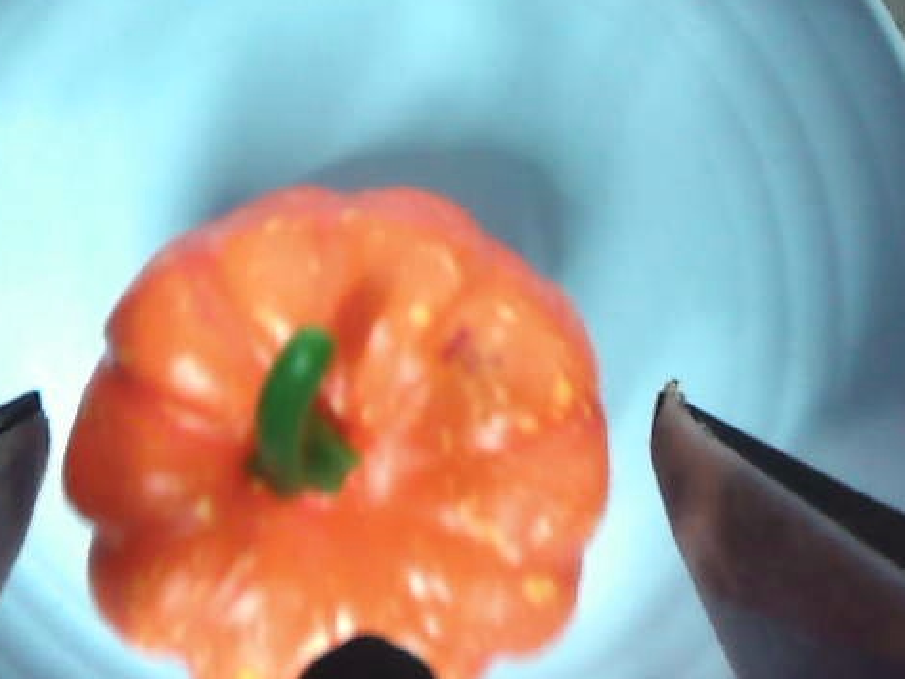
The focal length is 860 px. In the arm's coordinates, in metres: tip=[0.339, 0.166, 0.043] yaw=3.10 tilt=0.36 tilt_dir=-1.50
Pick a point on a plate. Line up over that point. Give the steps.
Plate: pixel (136, 12)
Going straight down, the gripper lands at: (353, 414)
Offset right in the image: about -0.041 m
Offset up in the image: about 0.068 m
Image right, in the arm's axes = (cos(yaw), sin(yaw)) = (cos(3.10), sin(3.10)) = (-0.999, 0.042)
Image up, in the arm's axes = (-sin(yaw), cos(yaw)) = (-0.042, -0.999)
Move = offset right * image right + offset up * image up = -0.041 * (-0.999, 0.042) + 0.068 * (-0.042, -0.999) = (0.038, -0.070) m
Goal = tip + move = (0.339, 0.166) + (0.038, -0.070) = (0.377, 0.096) m
Length of the move = sqrt(0.038^2 + (-0.070)^2) = 0.080 m
Already lined up (within 0.02 m)? 0.080 >= 0.02, so no
